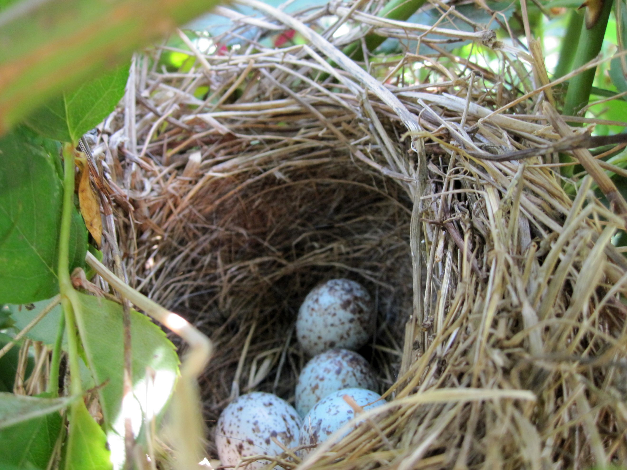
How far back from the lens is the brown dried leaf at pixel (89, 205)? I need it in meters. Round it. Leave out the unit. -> 0.10
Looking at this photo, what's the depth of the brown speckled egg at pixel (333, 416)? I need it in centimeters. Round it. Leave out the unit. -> 12
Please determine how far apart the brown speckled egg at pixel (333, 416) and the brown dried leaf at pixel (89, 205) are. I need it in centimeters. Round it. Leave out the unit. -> 6
